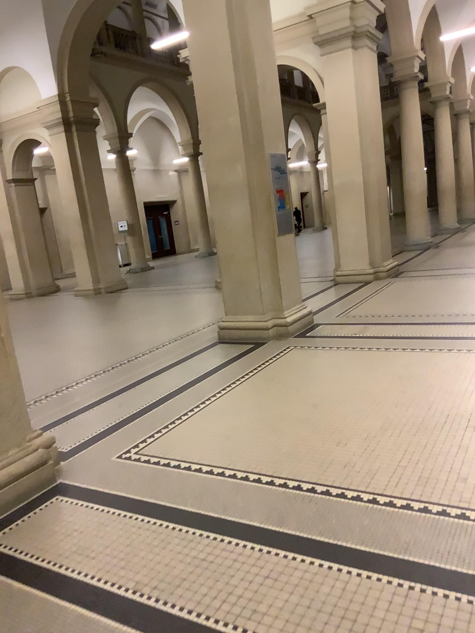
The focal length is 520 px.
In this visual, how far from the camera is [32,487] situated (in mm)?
3033

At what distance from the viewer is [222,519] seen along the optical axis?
99.6 inches

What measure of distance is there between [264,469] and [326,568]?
0.90m

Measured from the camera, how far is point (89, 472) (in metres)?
3.21

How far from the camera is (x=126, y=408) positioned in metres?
4.25

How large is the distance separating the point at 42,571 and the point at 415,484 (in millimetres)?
1789

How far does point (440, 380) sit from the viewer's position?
3957mm

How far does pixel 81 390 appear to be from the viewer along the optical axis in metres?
4.81

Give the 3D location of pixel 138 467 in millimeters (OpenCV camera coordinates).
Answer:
(-596, 962, 3195)

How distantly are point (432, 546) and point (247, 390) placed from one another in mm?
2321

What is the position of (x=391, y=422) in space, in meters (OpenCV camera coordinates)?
(0.99, 0.73, 3.36)

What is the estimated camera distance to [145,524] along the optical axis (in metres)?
2.58

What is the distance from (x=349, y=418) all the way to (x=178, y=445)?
1.15 m

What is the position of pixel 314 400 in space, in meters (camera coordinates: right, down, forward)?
(0.58, 0.68, 3.93)

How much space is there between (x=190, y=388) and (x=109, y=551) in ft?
7.24

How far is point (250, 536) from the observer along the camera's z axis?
2.37 meters

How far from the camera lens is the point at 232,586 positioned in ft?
6.78

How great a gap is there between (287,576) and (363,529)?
43 cm
